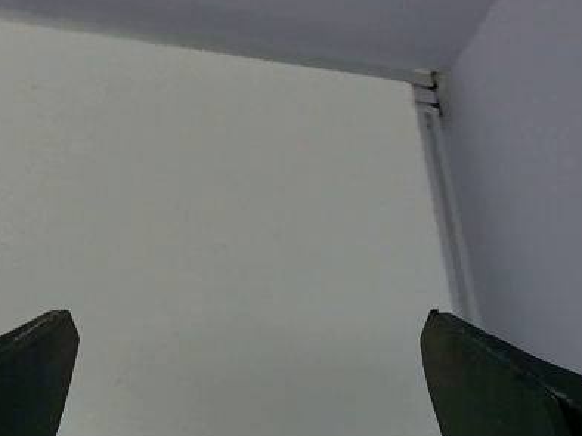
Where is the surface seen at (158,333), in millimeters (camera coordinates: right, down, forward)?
(-113, 98, 486)

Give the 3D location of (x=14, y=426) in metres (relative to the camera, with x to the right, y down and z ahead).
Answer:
(-0.054, 0.040, 0.107)

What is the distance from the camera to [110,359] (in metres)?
0.464

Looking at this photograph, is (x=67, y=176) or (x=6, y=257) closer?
(x=6, y=257)

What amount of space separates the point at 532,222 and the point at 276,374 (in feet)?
0.952

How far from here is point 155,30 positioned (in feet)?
2.325

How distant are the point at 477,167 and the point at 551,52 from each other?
149 mm

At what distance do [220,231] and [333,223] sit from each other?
116mm

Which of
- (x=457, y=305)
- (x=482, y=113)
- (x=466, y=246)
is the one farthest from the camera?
(x=482, y=113)

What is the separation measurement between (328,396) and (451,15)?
1.561 ft

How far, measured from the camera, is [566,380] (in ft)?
0.317

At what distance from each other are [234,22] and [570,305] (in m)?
0.484

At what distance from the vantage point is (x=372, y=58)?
2.522ft

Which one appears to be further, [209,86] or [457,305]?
[209,86]

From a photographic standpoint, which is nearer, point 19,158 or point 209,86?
point 19,158

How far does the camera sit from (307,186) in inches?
24.05

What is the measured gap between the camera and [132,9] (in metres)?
0.692

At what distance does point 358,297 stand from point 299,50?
351mm

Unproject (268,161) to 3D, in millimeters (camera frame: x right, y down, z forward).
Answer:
(-25, -58, 615)

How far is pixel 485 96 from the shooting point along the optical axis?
0.689 m

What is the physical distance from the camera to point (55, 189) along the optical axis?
53.4 cm

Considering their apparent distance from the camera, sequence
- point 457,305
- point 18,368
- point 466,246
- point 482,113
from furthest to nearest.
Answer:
point 482,113 → point 466,246 → point 457,305 → point 18,368

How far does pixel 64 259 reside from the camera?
0.500 m
